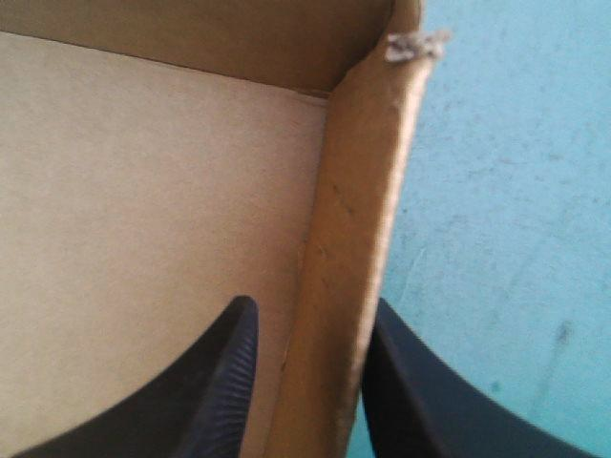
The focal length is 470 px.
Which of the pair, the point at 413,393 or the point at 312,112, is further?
the point at 312,112

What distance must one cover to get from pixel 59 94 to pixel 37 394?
117 millimetres

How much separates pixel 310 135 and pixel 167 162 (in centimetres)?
5.5

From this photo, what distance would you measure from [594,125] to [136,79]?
182mm

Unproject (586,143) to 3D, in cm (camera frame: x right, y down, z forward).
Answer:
(11.6, -2.6, 19.6)

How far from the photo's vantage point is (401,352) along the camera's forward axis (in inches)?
3.59

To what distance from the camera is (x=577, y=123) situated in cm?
19.5

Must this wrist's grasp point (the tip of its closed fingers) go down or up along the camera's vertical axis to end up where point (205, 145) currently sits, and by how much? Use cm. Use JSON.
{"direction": "up", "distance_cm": 5.5}

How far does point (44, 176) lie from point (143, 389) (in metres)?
0.131

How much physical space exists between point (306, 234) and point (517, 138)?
0.095 meters

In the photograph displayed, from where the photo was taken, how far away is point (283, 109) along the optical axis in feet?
0.579

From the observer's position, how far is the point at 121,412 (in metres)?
0.070

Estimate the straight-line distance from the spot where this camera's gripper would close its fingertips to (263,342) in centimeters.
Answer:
7.4

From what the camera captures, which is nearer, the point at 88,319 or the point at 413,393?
the point at 413,393

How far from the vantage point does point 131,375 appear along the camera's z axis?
189mm

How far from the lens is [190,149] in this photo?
0.178m

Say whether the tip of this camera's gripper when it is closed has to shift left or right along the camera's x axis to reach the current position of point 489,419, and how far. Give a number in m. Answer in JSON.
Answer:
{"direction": "right", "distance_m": 0.026}

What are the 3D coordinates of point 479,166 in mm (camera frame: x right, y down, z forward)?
(72, -17, 195)

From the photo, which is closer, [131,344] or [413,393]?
[413,393]

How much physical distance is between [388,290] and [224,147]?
89 millimetres

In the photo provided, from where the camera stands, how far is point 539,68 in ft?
0.633

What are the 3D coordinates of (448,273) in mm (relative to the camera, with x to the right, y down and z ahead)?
(60, 28, 198)

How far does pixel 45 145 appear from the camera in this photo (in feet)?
0.583

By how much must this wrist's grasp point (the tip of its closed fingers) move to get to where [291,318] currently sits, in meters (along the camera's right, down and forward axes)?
(-0.006, 0.012, 0.066)

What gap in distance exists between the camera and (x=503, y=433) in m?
0.066
